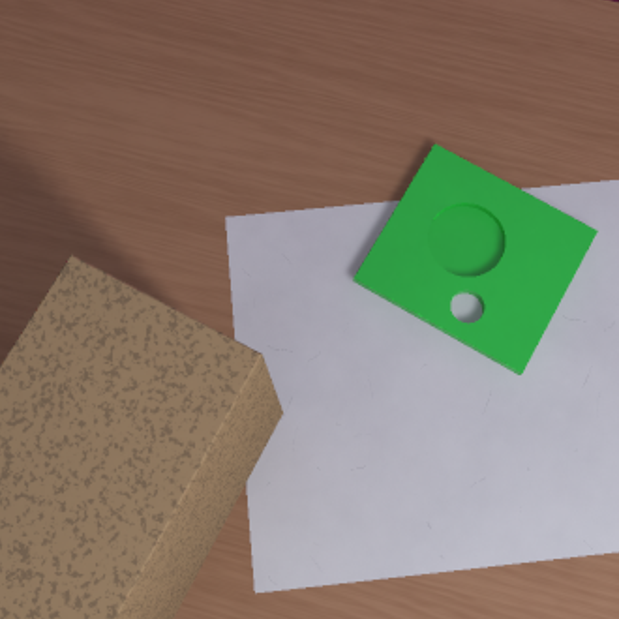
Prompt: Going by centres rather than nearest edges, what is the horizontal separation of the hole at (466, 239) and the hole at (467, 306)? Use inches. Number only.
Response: 2

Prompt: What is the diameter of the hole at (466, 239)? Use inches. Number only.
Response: 2

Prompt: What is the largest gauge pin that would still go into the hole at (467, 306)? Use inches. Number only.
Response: 1

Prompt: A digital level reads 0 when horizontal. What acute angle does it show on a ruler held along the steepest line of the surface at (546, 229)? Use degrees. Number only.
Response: 0

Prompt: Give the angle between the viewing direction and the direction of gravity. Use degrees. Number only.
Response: 14

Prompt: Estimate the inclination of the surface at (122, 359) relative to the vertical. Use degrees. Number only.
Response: 90

